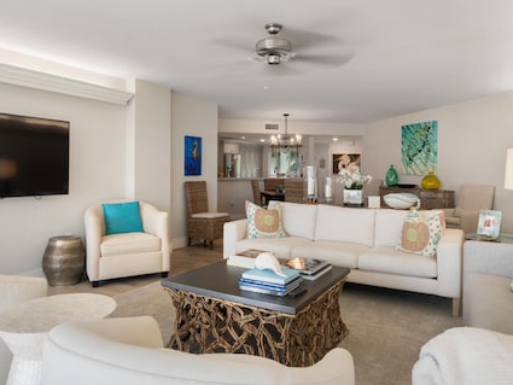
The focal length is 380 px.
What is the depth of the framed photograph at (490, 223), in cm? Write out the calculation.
Edge pixels: (489, 209), (489, 239)
Physical span ≈ 25.3 cm
Apparent span = 239 − 209 = 30 px
Depth = focal length × physical span / apparent span = 380 × 25.3 / 30 = 320.5 cm
